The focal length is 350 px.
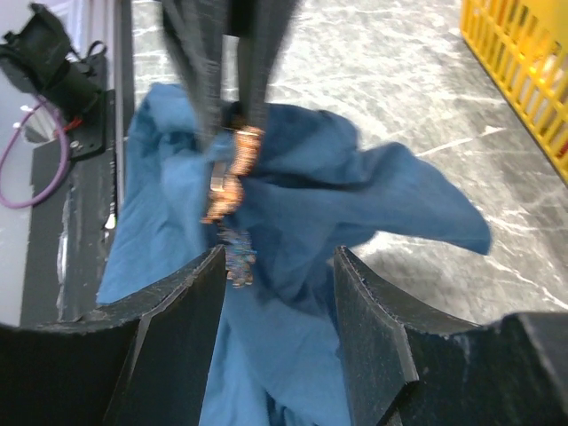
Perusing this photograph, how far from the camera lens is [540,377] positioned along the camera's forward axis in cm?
3.0

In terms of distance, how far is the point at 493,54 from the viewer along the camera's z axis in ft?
1.25

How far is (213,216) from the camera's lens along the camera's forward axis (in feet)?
0.48

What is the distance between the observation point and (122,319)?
7.1cm

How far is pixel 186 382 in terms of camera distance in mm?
94

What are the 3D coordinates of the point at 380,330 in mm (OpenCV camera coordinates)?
(18, 24, 69)

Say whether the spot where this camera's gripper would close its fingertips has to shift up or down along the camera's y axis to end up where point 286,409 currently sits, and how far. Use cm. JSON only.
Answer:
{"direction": "down", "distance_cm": 14.3}

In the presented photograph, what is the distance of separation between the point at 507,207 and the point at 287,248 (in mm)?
266

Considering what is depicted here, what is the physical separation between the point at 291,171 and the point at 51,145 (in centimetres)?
49.3

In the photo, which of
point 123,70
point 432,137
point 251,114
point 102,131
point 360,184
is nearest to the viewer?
point 251,114

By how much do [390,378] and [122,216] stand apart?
16.43 inches

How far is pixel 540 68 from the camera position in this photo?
0.31 metres

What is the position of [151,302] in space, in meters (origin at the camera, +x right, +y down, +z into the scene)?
(-0.034, 0.022, 0.085)

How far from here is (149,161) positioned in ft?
1.42

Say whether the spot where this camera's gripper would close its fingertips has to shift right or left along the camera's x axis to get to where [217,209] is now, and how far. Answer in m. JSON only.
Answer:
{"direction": "left", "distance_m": 0.024}

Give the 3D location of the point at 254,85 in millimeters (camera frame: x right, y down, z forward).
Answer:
(-14, -49, 136)

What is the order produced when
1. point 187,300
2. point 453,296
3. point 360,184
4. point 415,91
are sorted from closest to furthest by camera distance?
point 187,300 < point 360,184 < point 453,296 < point 415,91

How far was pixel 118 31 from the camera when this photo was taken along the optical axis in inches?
23.25

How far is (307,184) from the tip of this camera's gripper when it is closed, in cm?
4.0

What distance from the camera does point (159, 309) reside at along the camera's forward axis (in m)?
0.08

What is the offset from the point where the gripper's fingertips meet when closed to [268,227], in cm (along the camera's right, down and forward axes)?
(-0.6, -1.0, 2.4)

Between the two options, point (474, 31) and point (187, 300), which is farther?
point (474, 31)

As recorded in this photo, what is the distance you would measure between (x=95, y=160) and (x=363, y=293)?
488mm

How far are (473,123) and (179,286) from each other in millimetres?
388

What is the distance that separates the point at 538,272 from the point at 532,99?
0.548 feet

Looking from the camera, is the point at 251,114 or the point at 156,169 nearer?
the point at 251,114

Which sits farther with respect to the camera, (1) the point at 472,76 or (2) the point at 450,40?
(2) the point at 450,40
